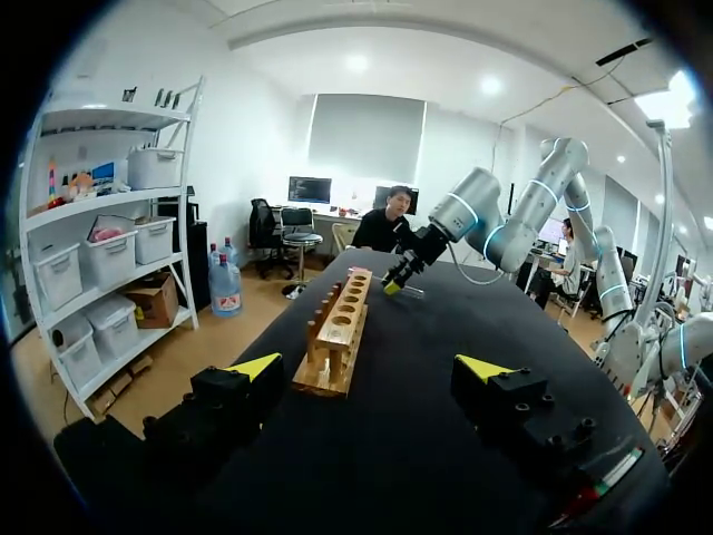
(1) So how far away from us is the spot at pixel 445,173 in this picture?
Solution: ~2.7 m.
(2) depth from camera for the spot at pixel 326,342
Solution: ~0.2 m.
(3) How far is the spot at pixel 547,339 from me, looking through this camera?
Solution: ~0.4 m.
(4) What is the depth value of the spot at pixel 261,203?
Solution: ~2.4 m.
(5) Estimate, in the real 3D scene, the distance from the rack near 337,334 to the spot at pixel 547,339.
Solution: ~0.5 m.
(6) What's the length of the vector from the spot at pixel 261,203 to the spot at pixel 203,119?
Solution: ~1.2 m.
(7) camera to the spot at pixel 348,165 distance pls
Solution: ~2.8 m.
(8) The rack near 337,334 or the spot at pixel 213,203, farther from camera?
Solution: The spot at pixel 213,203.
